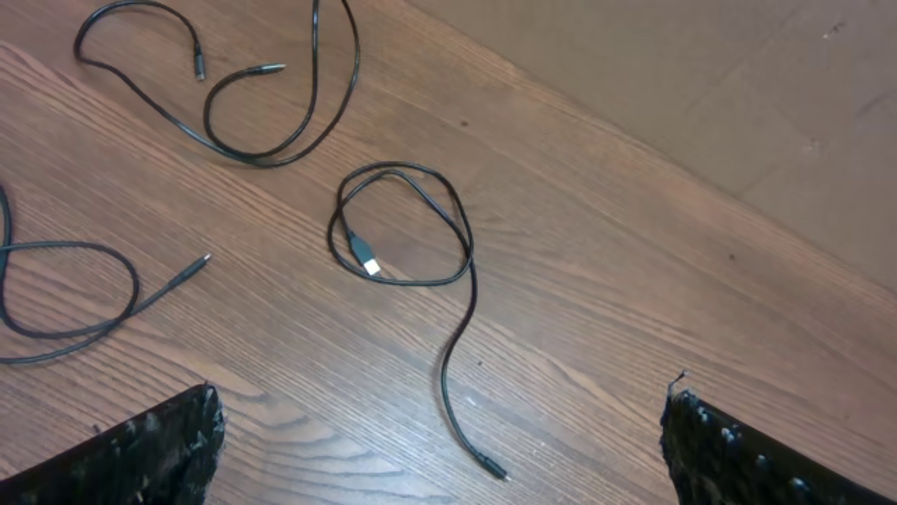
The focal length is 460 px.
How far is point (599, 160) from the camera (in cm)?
62.0
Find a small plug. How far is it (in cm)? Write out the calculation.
Location: (362, 253)
Opposite edges: (349, 232), (377, 274)
Apparent size = sqrt((377 - 349)^2 + (274 - 232)^2) = 50 px
Real size ≈ 5.1 cm
Distance = focal length * real size / apparent size = 460 * 5.1 / 50 = 46.9 cm
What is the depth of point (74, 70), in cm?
45.6
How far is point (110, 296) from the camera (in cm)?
37.9
